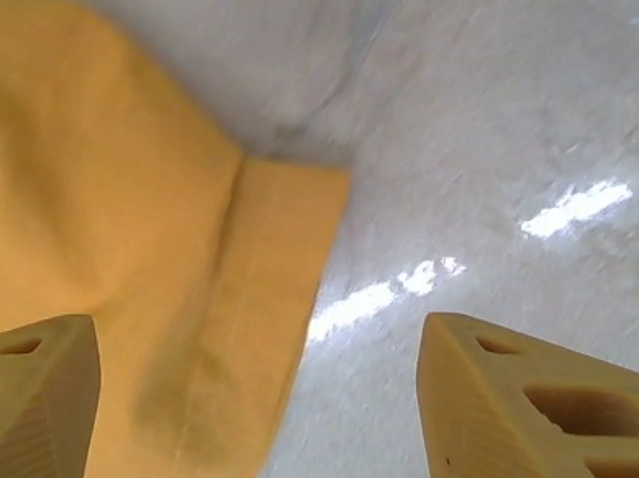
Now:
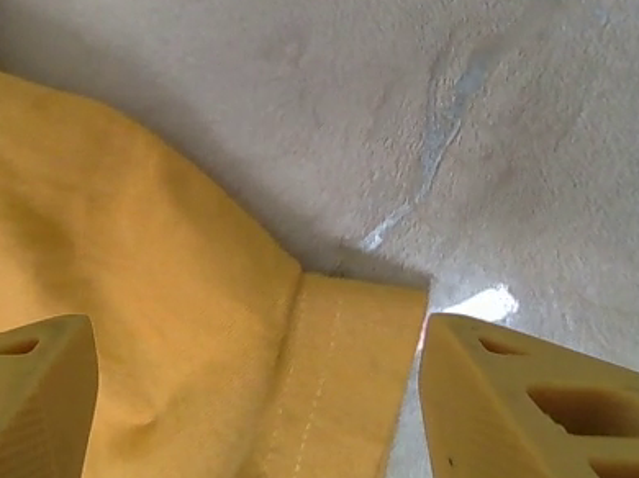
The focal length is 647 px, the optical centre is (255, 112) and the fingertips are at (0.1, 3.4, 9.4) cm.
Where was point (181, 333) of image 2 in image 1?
[133, 216]
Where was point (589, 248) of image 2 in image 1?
[476, 123]
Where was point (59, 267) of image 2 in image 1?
[24, 149]
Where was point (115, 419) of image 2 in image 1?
[64, 301]
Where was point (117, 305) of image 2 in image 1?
[76, 186]
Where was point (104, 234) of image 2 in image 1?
[67, 120]
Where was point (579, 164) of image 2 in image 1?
[470, 55]
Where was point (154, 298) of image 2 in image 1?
[113, 178]
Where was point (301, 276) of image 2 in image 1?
[243, 162]
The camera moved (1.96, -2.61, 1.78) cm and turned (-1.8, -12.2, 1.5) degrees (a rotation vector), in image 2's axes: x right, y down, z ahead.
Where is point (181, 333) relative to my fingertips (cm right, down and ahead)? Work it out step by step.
In image 1: (133, 216)
Lens distortion: small
With the camera's turn undone = (133, 216) rotated by (1.8, 12.2, -1.5) degrees = (275, 195)
Parallax in y = 195 - 333 = -138 px
Pixels from centre = 195 - 112 = 83 px
Depth = (focal length · move down - pixels from centre · move ahead) / parallax = (647 · (-2.61) - 83 · 1.78) / (-138) = (-1688.67 - 147.74) / (-138) = -1836.41 / (-138) = 13.3 cm
Right of the camera = (x - centre x) · depth / focal length = (181 - 255) · 13.3 / 647 = -1.5 cm
Down from the camera = (y - centre y) · depth / focal length = (333 - 112) · 13.3 / 647 = 4.5 cm
Offset = (right, down, depth) - fingertips = (-1.5, 4.5, 13.3) - (0.1, 3.4, 9.4) = (-1.6, 1.1, 3.9) cm
Between the fingers? no
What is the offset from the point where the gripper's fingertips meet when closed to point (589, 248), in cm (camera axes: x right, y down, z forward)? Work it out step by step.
In image 1: (476, 123)
Lens distortion: small
With the camera's turn undone = (476, 123) rotated by (1.8, 12.2, -1.5) degrees = (645, 94)
Parallax in y = 94 - 248 = -154 px
Pixels from centre = 94 - 112 = -18 px
Depth = (focal length · move down - pixels from centre · move ahead) / parallax = (647 · (-2.61) - (-18) · 1.78) / (-154) = (-1688.67 - (-32.04)) / (-154) = -1656.63 / (-154) = 10.8 cm
Right of the camera = (x - centre x) · depth / focal length = (589 - 255) · 10.8 / 647 = 5.6 cm
Down from the camera = (y - centre y) · depth / focal length = (248 - 112) · 10.8 / 647 = 2.3 cm
Offset = (right, down, depth) - fingertips = (5.6, 2.3, 10.8) - (0.1, 3.4, 9.4) = (5.5, -1.1, 1.4) cm
Between the fingers? no
